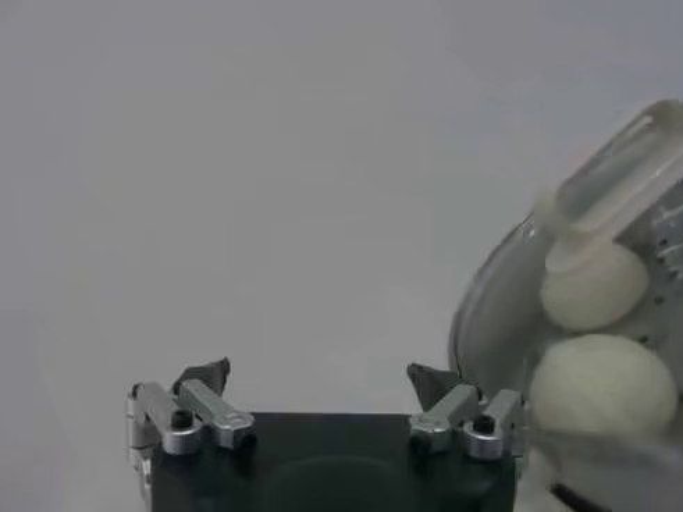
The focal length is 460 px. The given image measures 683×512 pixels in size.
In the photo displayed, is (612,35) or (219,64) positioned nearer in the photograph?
(219,64)

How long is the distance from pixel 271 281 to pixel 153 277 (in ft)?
0.483

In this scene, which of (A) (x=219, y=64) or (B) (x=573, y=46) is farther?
(B) (x=573, y=46)

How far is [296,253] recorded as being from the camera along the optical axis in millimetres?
571

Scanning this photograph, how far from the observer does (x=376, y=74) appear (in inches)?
21.46

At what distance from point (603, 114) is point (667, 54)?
10.7 cm

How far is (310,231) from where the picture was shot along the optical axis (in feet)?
1.869

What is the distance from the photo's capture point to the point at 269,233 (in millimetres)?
563

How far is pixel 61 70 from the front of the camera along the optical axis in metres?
0.510

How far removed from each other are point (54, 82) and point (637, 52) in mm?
706

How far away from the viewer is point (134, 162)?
0.532 metres

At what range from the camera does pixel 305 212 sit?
22.26 inches

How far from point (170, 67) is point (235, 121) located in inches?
3.91

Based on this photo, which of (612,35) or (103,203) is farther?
(612,35)

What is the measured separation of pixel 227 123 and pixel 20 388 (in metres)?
0.431

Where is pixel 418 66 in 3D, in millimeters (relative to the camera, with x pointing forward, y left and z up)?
(549, -89, 224)

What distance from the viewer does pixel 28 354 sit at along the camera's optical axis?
54.6 cm

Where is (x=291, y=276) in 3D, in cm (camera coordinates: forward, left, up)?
(57.4, 6.4, -2.5)

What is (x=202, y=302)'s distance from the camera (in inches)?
22.14

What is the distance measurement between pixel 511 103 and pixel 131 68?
0.460 meters

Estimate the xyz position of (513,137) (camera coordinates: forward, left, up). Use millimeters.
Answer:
(582, -211, 146)
